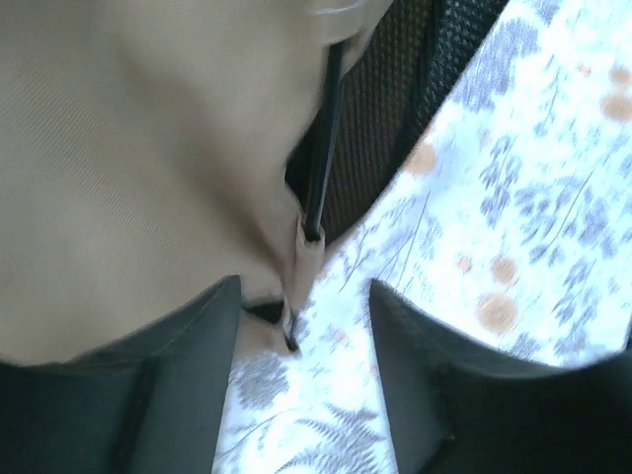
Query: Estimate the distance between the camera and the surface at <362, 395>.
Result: around 13.3 inches
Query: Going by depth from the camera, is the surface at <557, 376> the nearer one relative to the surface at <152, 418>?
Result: yep
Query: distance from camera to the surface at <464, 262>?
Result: around 14.3 inches
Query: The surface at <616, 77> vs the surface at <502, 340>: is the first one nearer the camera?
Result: nope
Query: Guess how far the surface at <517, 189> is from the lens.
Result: around 15.0 inches
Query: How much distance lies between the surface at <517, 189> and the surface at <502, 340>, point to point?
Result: around 5.9 inches
